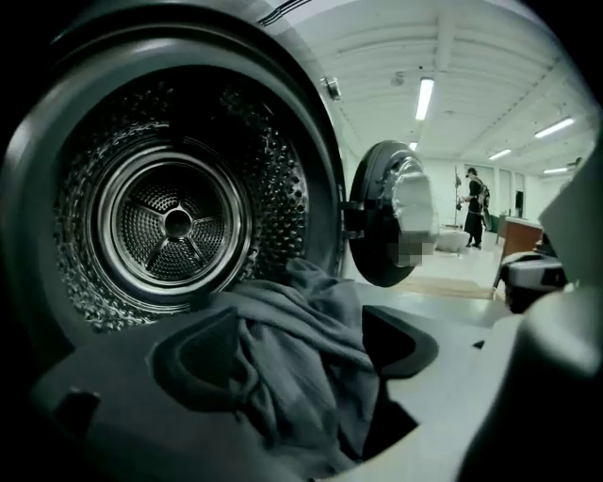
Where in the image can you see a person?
(474,207)

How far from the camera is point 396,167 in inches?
11.62

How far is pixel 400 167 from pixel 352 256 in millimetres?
264

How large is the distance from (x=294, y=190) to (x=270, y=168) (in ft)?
0.361

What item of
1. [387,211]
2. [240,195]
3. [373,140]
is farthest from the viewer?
[373,140]

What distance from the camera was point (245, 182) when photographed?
0.521m

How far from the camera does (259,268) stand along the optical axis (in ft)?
1.848

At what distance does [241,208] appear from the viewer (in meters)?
0.561

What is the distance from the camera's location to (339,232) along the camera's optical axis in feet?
1.032

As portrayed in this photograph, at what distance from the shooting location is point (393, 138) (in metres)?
3.184

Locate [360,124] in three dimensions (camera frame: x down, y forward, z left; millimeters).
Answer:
(-2872, 2799, -1445)

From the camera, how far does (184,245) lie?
414 millimetres

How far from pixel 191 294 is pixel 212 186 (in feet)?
1.338

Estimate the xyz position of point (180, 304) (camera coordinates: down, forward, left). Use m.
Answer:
(0.215, 0.363, 0.405)

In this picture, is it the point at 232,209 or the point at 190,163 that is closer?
the point at 190,163

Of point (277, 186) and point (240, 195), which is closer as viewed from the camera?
point (277, 186)

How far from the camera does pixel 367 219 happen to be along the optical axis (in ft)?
0.978

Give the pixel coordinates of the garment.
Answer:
(301, 347)

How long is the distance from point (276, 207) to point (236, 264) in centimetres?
29.4
